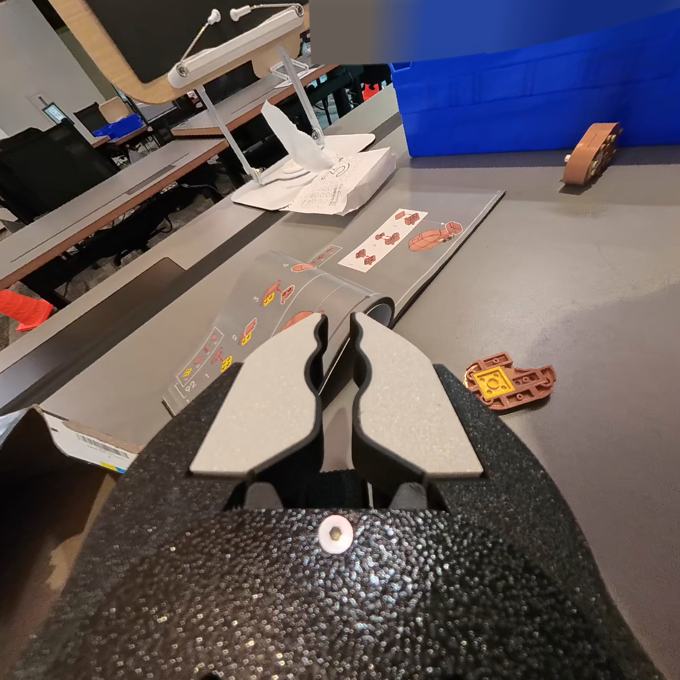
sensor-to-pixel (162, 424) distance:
23cm
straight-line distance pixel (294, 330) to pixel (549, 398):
14cm
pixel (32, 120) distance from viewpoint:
495cm
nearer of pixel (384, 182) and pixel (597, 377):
pixel (597, 377)
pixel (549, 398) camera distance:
15cm
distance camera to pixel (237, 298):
25cm
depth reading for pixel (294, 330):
11cm
